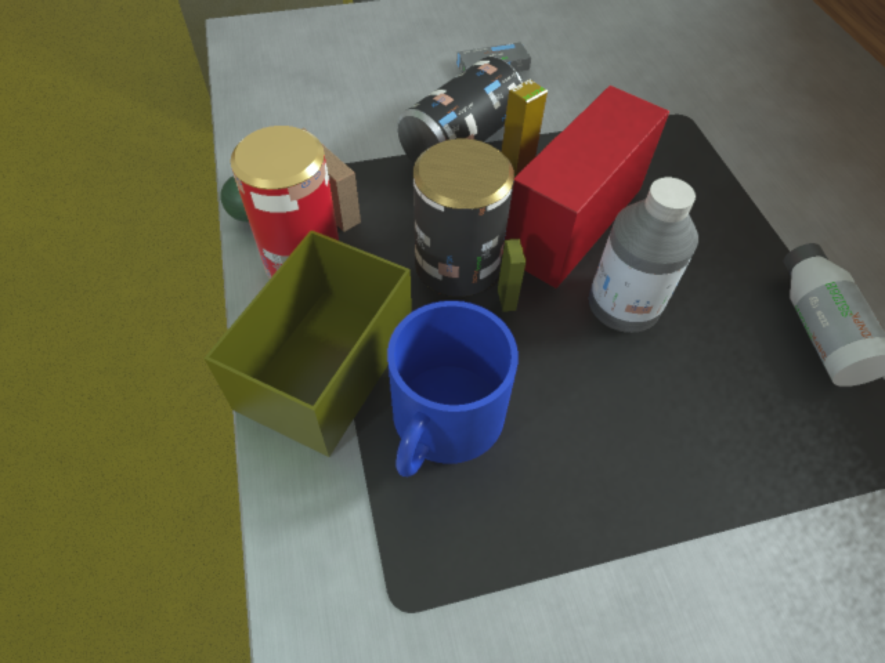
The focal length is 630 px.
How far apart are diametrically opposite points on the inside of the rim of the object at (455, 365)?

7.5 cm

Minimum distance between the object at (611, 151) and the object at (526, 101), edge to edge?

3.3 cm

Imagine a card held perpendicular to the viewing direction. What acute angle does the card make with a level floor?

34°

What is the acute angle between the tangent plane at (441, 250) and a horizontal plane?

90°

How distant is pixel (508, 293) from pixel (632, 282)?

9.6 cm

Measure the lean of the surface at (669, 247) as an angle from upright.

35°

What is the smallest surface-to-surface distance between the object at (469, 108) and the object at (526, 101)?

2.8 cm

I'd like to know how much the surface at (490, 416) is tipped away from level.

90°

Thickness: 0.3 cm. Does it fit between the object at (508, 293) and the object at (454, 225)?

yes

